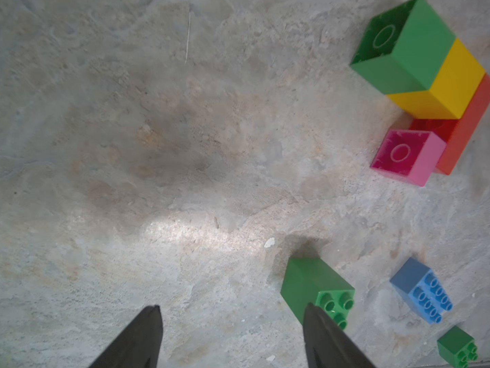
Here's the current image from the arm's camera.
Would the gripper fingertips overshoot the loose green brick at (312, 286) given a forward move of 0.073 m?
yes

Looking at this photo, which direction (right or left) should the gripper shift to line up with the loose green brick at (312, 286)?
right

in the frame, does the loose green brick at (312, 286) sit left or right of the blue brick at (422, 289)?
left

